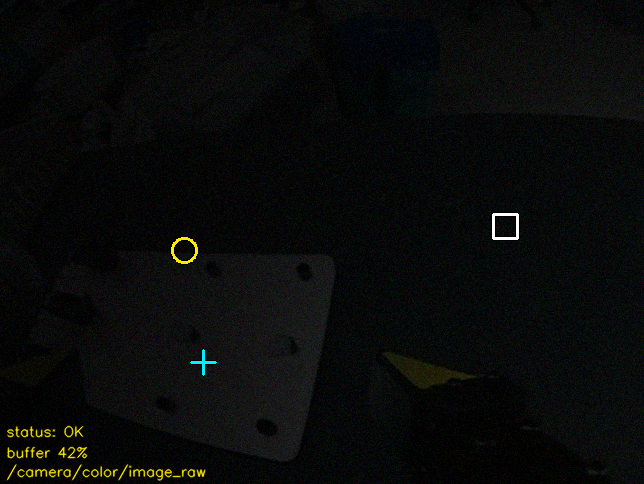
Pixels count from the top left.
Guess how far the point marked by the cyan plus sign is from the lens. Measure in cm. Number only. 28.0
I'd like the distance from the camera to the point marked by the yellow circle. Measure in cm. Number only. 36.1
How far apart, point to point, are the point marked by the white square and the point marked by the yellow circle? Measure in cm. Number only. 28.7
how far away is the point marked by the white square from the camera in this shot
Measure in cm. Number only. 30.1
